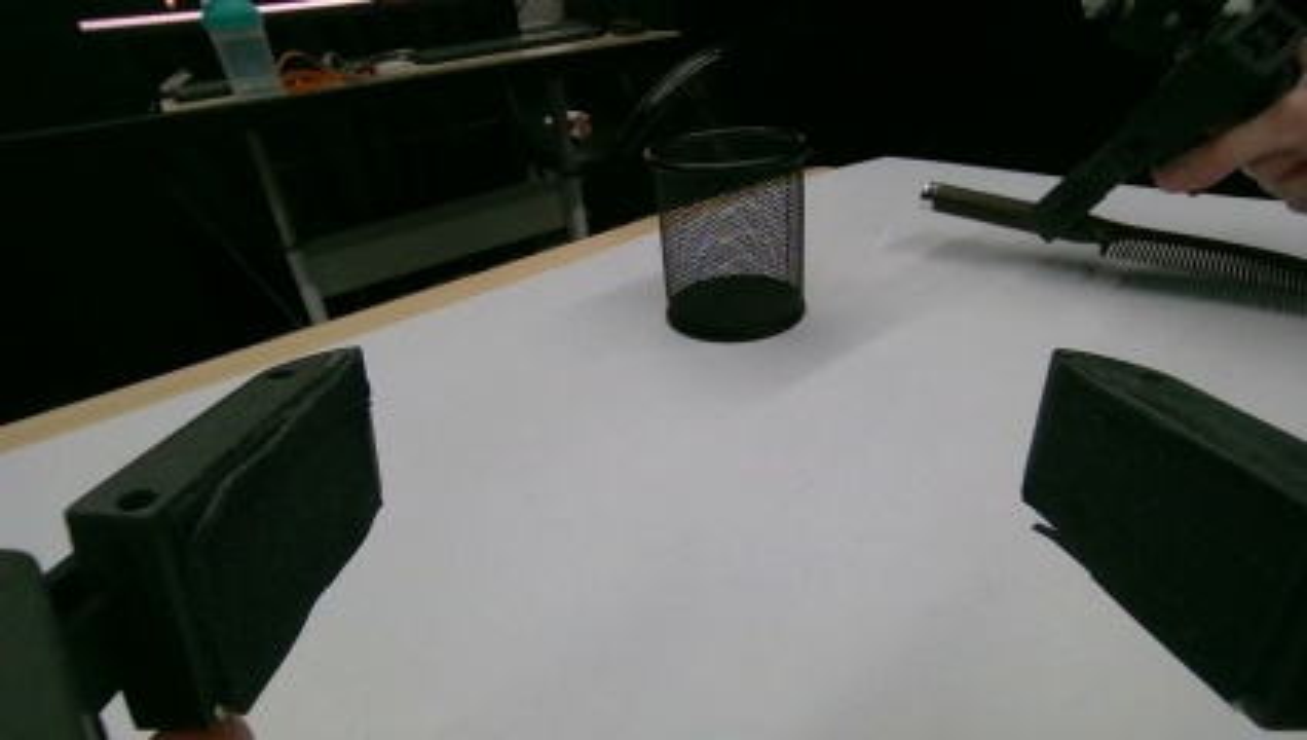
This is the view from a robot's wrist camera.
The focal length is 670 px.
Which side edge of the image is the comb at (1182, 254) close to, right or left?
right
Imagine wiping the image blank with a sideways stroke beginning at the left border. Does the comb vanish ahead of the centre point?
no
